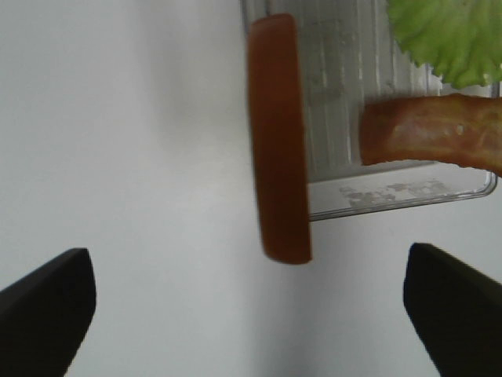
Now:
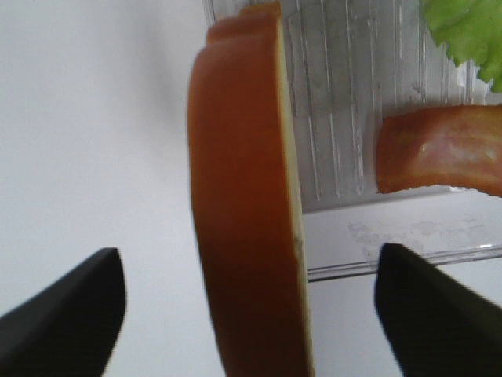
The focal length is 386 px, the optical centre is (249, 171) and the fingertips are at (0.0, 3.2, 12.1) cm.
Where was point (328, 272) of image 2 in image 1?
[323, 215]
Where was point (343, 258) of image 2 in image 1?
[335, 206]
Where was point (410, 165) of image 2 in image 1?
[386, 142]
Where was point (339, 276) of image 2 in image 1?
[332, 218]
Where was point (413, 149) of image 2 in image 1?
[388, 130]
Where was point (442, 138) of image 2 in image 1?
[410, 122]
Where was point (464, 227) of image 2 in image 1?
[427, 185]
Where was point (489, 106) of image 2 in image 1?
[443, 96]
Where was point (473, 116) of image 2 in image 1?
[432, 104]
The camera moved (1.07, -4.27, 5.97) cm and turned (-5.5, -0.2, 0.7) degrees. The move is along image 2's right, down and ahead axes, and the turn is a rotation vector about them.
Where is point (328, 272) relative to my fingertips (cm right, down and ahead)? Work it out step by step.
In image 1: (323, 215)
Lens distortion: small
Corrected for the turn = (323, 215) rotated by (5.5, 0.2, -0.7) degrees = (324, 177)
Shift in y = 177 − 272 = -95 px
Pixels from centre = 177 − 171 = 6 px
Depth = (focal length × move down − pixels from centre × move ahead) / shift = (386 × (-4.27) − 6 × 5.97) / (-95) = (-1648.22 − 35.82) / (-95) = -1684.04 / (-95) = 17.7 cm
Right of the camera = (x − centre x) × depth / focal length = (328 − 249) × 17.7 / 386 = 3.6 cm
Down from the camera = (y − centre y) × depth / focal length = (272 − 171) × 17.7 / 386 = 4.6 cm
Offset = (right, down, depth) − fingertips = (3.6, 4.6, 17.7) − (0.0, 3.2, 12.1) = (3.6, 1.4, 5.6) cm
Is that point where the fingertips would close? no
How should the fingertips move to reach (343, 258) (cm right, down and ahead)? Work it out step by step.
In image 1: (335, 206)
Lens distortion: small
Corrected for the turn = (335, 206) rotated by (5.5, 0.2, -0.7) degrees = (336, 168)
Shift in y = 168 − 258 = -90 px
Pixels from centre = 168 − 171 = -3 px
Depth = (focal length × move down − pixels from centre × move ahead) / shift = (386 × (-4.27) − (-3) × 5.97) / (-90) = (-1648.22 − (-17.91)) / (-90) = -1630.31 / (-90) = 18.1 cm
Right of the camera = (x − centre x) × depth / focal length = (343 − 249) × 18.1 / 386 = 4.4 cm
Down from the camera = (y − centre y) × depth / focal length = (258 − 171) × 18.1 / 386 = 4.1 cm
Offset = (right, down, depth) − fingertips = (4.4, 4.1, 18.1) − (0.0, 3.2, 12.1) = (4.4, 0.9, 6.0) cm
Is that point where the fingertips would close? no
